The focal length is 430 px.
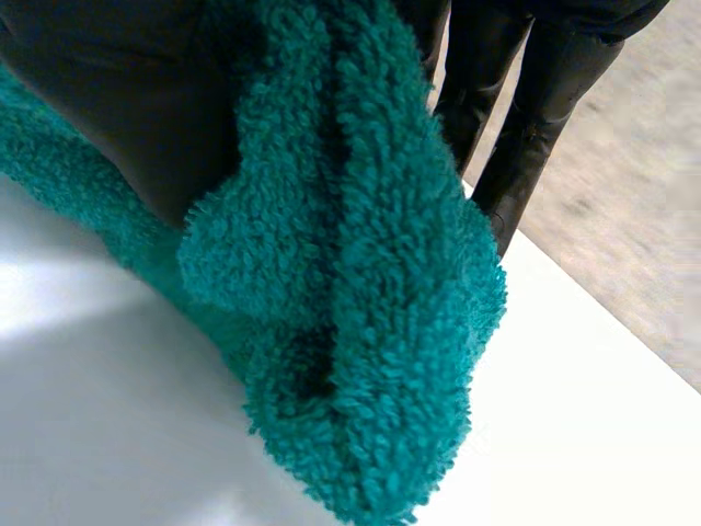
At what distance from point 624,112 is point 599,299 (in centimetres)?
23.0

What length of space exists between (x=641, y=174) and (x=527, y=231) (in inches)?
5.63

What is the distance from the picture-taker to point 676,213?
495mm

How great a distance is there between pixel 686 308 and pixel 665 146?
0.19m

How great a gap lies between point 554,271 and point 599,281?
8.6 centimetres

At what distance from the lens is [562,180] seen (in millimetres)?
549

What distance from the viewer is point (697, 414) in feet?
1.38

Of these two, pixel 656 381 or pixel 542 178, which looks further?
pixel 542 178

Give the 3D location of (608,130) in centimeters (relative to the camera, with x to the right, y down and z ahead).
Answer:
(31.6, -15.5, 51.6)

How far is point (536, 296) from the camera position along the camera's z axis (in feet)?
1.22

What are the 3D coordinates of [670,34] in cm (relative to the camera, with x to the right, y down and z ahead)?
(35.9, -24.9, 47.3)

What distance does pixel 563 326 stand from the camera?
352 millimetres

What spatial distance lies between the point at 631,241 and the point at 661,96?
16.7 centimetres

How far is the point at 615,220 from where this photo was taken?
0.53 meters

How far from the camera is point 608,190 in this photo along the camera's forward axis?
0.53m

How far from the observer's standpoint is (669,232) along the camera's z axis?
1.643 ft

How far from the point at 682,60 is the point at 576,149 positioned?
13.3 cm

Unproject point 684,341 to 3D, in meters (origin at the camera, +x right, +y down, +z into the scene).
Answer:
(0.402, 0.098, 0.510)

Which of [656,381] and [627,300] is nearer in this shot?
[656,381]

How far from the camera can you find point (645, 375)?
40.4 centimetres

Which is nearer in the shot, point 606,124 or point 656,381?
point 656,381
